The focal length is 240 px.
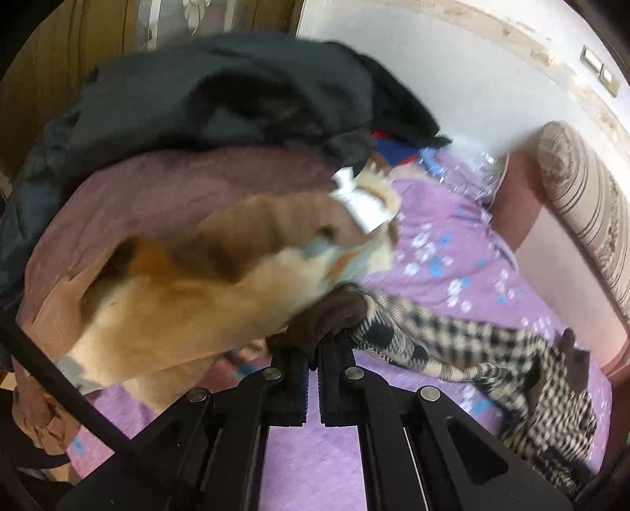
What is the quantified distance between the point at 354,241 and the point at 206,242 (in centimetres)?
9.0

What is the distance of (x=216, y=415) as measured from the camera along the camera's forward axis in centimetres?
6.0

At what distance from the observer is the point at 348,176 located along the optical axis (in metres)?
0.171

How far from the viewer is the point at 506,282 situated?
36.9cm

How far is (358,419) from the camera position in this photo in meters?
0.063

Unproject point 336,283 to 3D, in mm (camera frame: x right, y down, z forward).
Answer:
(13, 12, 134)

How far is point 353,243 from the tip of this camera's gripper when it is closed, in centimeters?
5.6

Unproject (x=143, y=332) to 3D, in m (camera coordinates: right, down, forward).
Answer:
(-0.064, 0.026, 0.073)

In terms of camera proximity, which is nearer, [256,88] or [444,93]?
[256,88]

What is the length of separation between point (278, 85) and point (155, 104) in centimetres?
7.6

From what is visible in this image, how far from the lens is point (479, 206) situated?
44.0cm

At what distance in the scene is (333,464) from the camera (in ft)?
0.495

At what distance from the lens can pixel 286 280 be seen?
107mm

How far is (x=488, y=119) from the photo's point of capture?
495mm

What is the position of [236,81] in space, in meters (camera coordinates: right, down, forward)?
(-0.044, -0.105, 0.106)

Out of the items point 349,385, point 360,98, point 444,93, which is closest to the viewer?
point 349,385

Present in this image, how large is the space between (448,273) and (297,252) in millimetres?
296

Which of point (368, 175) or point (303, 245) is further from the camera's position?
point (368, 175)

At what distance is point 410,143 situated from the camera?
47.9 cm

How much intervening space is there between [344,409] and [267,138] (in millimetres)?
160

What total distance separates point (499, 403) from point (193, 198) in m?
0.382

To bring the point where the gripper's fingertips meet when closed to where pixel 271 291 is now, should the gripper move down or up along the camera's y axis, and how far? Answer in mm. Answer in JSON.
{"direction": "up", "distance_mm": 22}

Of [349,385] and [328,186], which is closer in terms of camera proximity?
[349,385]

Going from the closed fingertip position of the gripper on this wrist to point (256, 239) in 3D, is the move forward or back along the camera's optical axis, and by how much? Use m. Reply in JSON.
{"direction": "back", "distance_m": 0.031}

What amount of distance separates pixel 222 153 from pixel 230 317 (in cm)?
9.2

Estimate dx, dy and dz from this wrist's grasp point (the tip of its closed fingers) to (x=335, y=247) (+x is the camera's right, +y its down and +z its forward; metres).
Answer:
(0.013, -0.044, 0.003)

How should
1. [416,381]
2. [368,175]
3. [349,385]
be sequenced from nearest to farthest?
[349,385] < [416,381] < [368,175]
